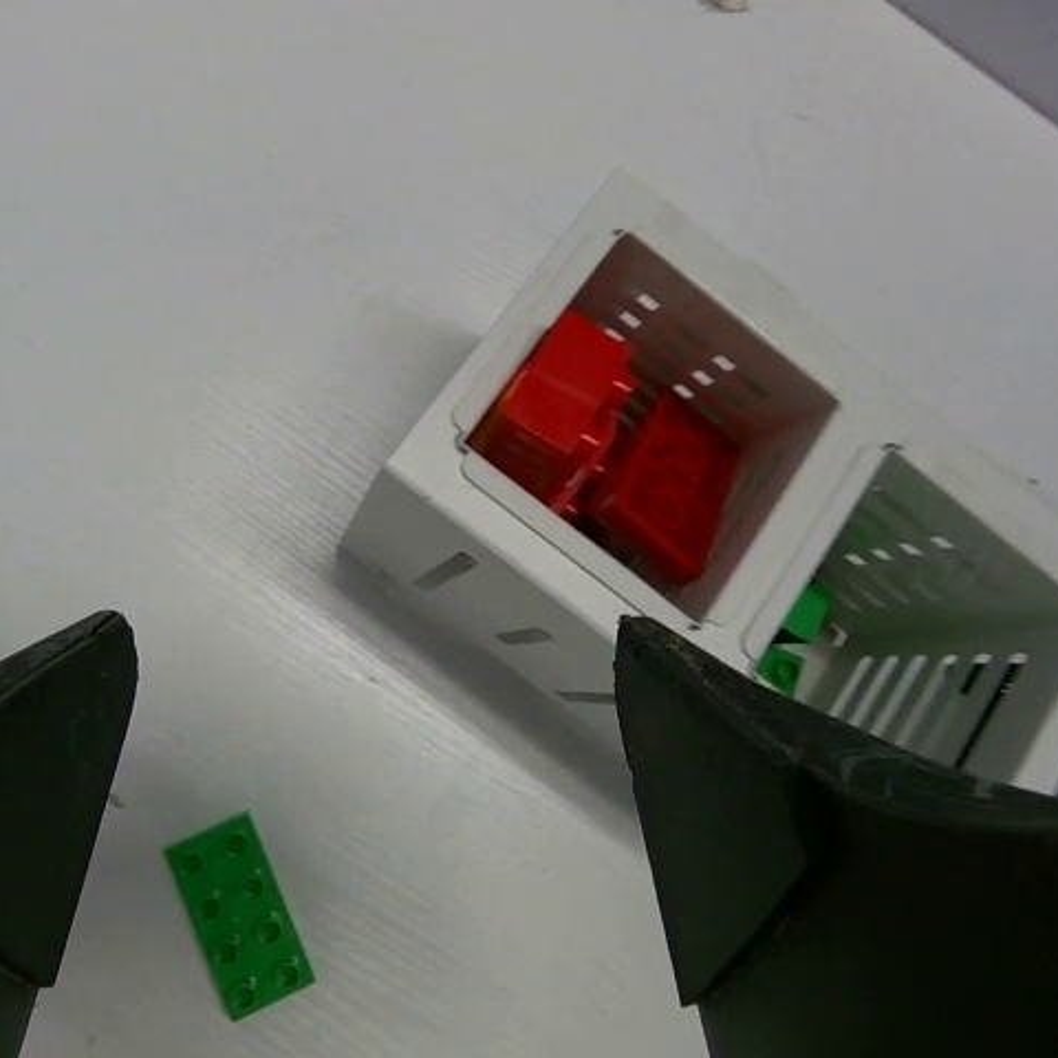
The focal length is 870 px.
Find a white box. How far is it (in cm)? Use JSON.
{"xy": [970, 594], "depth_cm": 25.6}
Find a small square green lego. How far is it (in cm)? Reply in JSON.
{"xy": [812, 622], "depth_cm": 29.4}
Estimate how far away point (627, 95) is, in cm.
38.1
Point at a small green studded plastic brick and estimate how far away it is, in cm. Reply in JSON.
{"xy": [250, 942], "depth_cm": 30.0}
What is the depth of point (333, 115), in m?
0.36
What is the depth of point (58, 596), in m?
0.32
